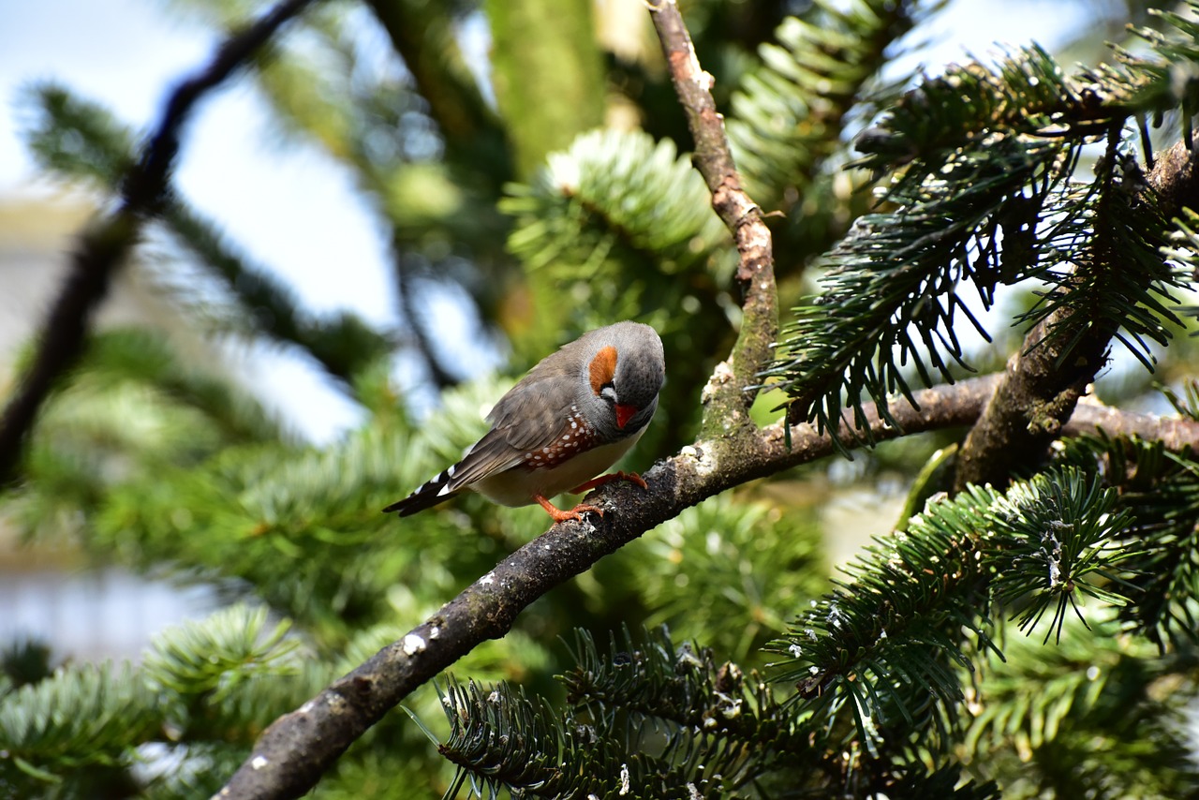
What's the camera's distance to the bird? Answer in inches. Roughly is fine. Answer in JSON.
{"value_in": 17}

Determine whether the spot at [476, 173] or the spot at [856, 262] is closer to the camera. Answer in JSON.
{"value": "spot at [856, 262]"}

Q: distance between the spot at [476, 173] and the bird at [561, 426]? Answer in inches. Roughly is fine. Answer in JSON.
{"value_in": 7}

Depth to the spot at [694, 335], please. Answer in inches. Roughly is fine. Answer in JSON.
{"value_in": 18}

